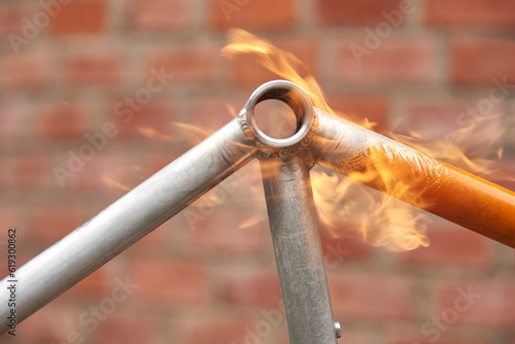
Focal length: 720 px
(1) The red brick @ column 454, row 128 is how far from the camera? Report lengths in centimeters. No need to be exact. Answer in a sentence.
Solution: From where the picture was taken, the red brick @ column 454, row 128 is about 134 cm away.
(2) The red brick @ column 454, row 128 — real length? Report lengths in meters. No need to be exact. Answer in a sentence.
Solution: A ruler laid along the red brick @ column 454, row 128 would read about 0.20 m.
